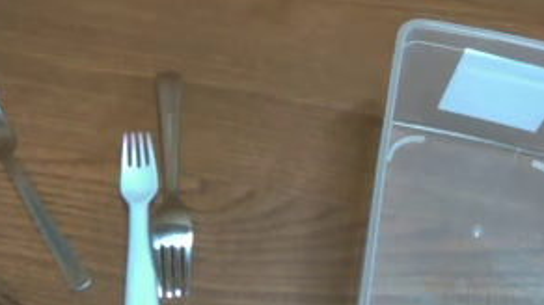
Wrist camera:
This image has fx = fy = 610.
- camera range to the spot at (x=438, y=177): 46 cm.
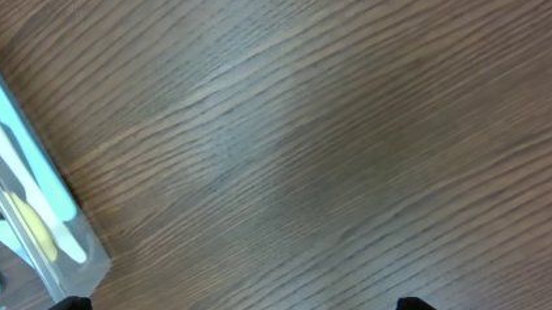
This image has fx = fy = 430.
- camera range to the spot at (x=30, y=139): 34 cm.
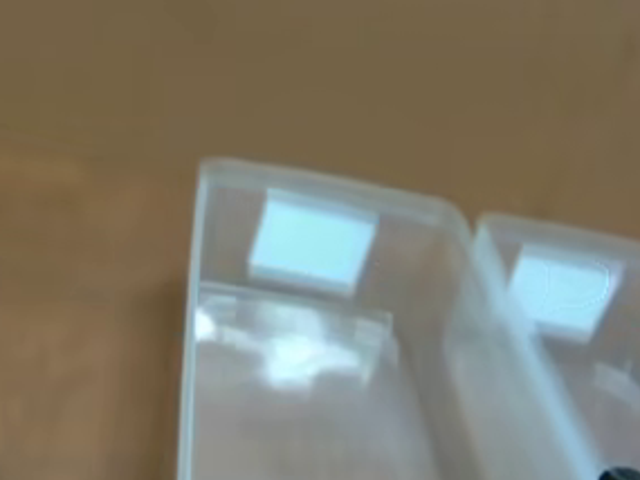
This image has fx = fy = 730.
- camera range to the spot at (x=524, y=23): 62 cm.
